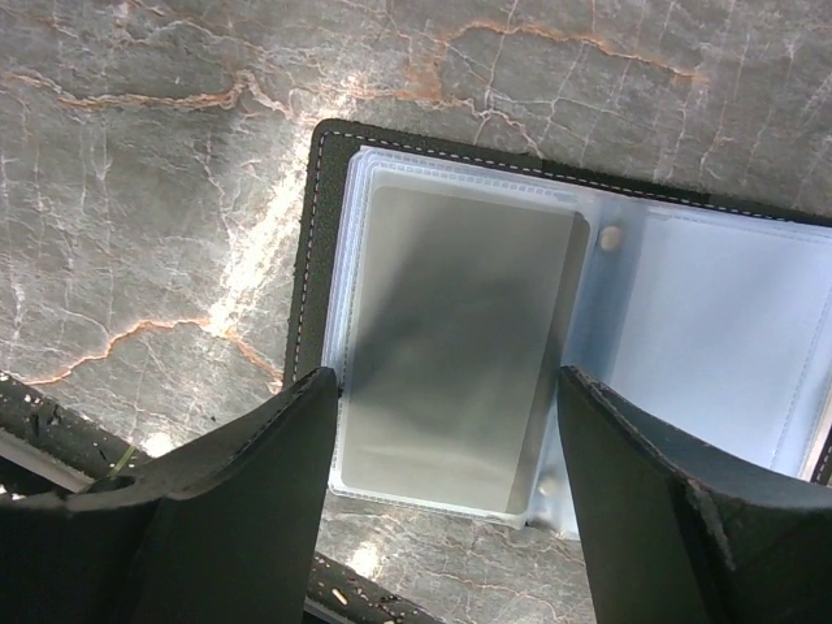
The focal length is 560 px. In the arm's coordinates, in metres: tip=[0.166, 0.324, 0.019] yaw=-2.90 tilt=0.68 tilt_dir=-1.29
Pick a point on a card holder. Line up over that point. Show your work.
Card holder: pixel (498, 267)
Going straight down, the gripper lands at: (447, 378)
Gap right in the image ~ 0.014 m
Gap up in the image ~ 0.031 m
Image right, in the arm's axes = (cos(yaw), sin(yaw)) = (cos(-2.90), sin(-2.90)) = (-0.971, -0.239)
Image up, in the arm's axes = (-sin(yaw), cos(yaw)) = (0.239, -0.971)
Move = gap right * image right + gap up * image up = 0.014 * (-0.971, -0.239) + 0.031 * (0.239, -0.971) = (-0.006, -0.033) m
New position = tip + move = (0.166, 0.324) + (-0.006, -0.033) = (0.160, 0.291) m
Distance to move = sqrt((-0.006)**2 + (-0.033)**2) = 0.034 m
Already lined up (within 0.02 m)? 0.034 >= 0.02, so no
